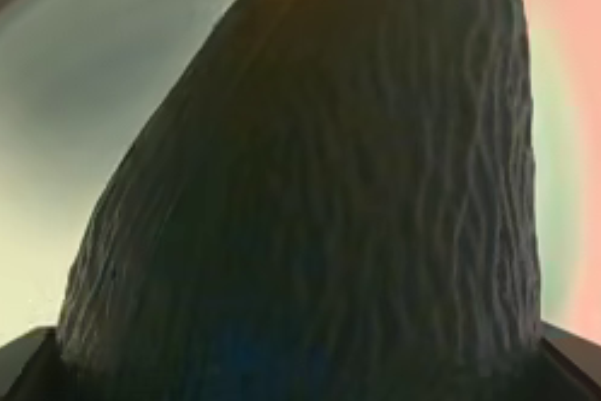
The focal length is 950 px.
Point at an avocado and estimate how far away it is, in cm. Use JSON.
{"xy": [300, 329], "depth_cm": 9.3}
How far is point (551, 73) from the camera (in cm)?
23.2
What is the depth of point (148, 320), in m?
0.097
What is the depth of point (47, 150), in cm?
16.7
